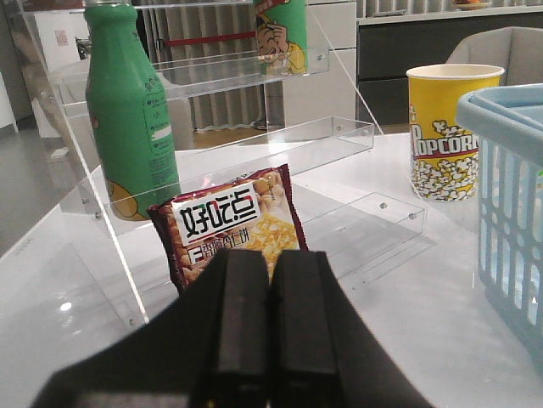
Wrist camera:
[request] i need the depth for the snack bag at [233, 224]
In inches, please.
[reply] 14.6 in
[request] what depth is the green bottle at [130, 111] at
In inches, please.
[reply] 13.5 in
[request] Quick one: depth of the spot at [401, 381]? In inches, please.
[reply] 2.8 in
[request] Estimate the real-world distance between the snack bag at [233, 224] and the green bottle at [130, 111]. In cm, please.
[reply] 12.9 cm
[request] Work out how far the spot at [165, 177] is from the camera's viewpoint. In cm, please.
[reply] 37.5 cm
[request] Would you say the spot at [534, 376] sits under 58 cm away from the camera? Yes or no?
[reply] Yes
